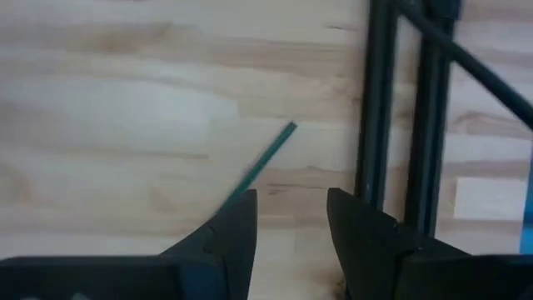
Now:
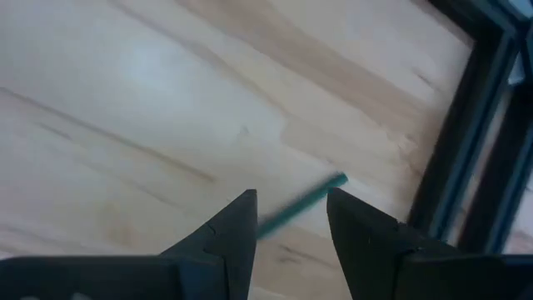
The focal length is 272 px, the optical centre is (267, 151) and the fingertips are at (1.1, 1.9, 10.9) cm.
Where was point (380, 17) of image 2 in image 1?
out of view
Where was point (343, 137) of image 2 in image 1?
[285, 96]
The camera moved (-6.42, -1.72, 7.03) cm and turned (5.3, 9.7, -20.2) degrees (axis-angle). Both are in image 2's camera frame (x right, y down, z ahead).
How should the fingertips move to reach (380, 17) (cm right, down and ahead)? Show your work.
Same point in image 1: out of view, so can't triangulate
Depth ≈ 18.6 cm
Right of the camera = (x − centre x) × depth / focal length = (380 − 267) × 18.6 / 272 = 7.7 cm
Down from the camera = (y − centre y) × depth / focal length = (17 − 151) × 18.6 / 272 = -9.2 cm
Offset = (right, down, depth) − fingertips = (7.7, -9.2, 18.6) − (1.1, 1.9, 10.9) = (6.6, -11.1, 7.7) cm
Between the fingers? no
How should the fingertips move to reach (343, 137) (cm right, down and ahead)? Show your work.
Same point in image 1: (285, 96)
Lens distortion: small
With the camera's turn undone = (285, 96) rotated by (-5.3, -9.7, 20.2) degrees = (253, 123)
Disparity in x = 253 − 343 = -90 px
Pixels from centre = 253 − 267 = -14 px
Depth = (focal length × move right − pixels from centre × move ahead) / disparity = (272 × (-6.42) − (-14) × 7.03) / (-90) = (-1746.24 − (-98.42)) / (-90) = -1647.82 / (-90) = 18.3 cm
Right of the camera = (x − centre x) × depth / focal length = (343 − 267) × 18.3 / 272 = 5.1 cm
Down from the camera = (y − centre y) × depth / focal length = (137 − 151) × 18.3 / 272 = -0.9 cm
Offset = (right, down, depth) − fingertips = (5.1, -0.9, 18.3) − (1.1, 1.9, 10.9) = (4.0, -2.8, 7.4) cm
Between the fingers? no
